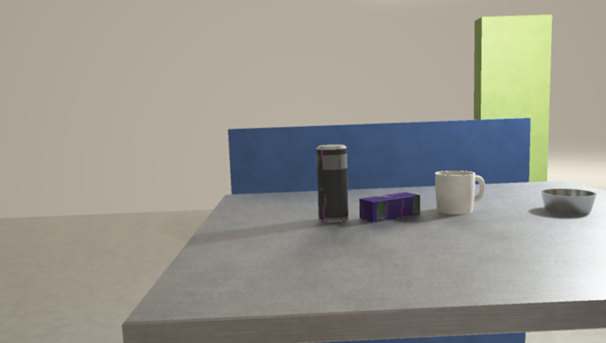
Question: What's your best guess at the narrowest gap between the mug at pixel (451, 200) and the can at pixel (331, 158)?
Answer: 6.8 inches.

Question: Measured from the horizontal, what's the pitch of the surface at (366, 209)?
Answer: 90 deg.

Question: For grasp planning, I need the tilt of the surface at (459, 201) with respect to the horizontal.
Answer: 86 deg.

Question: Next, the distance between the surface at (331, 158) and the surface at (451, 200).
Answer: 9.4 inches.

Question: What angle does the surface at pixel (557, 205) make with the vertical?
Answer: 14 deg.

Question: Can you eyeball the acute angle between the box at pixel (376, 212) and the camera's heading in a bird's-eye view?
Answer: 63 deg.

